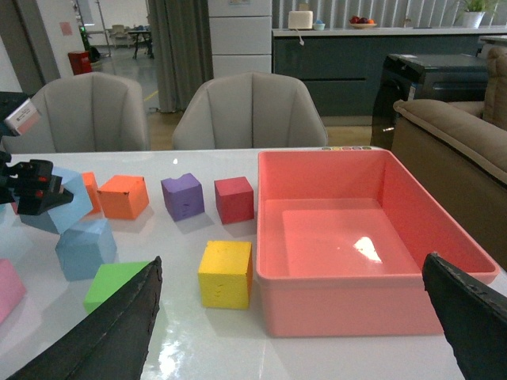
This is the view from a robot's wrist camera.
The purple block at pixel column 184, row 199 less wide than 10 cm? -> yes
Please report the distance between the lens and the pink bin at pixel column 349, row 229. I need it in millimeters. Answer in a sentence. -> In this image, the depth of the pink bin at pixel column 349, row 229 is roughly 545 mm.
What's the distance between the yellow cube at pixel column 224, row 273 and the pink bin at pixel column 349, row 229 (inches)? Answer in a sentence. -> The pink bin at pixel column 349, row 229 lies at a distance from the yellow cube at pixel column 224, row 273 of about 10.5 in.
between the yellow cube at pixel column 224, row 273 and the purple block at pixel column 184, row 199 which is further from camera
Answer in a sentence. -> Between the yellow cube at pixel column 224, row 273 and the purple block at pixel column 184, row 199, the object deeper in the scene is the purple block.
